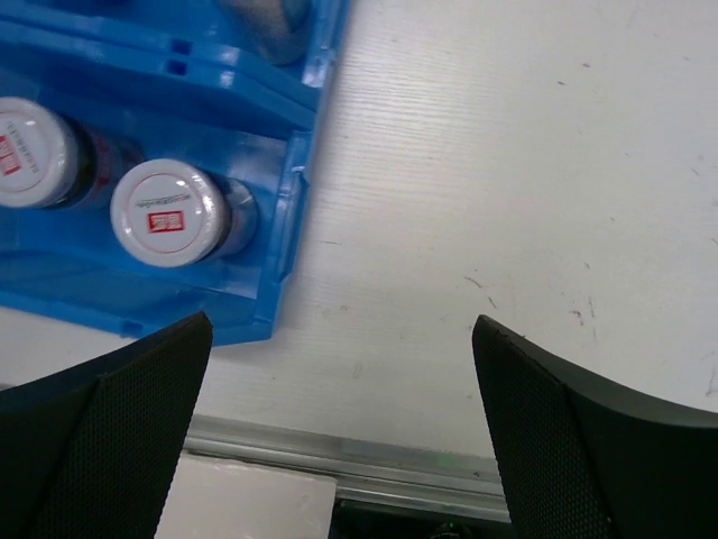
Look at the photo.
So how far away from us is the cap located at 38,145 in this picture?
about 243 millimeters

In this image, is the jar located at 173,218 narrower than 20 millimeters?
no

